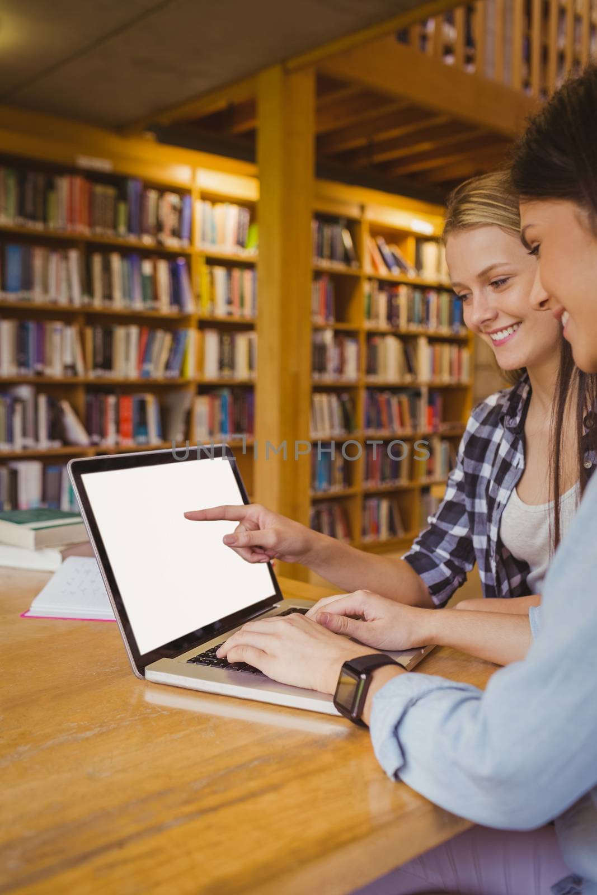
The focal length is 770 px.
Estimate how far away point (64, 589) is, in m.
1.252
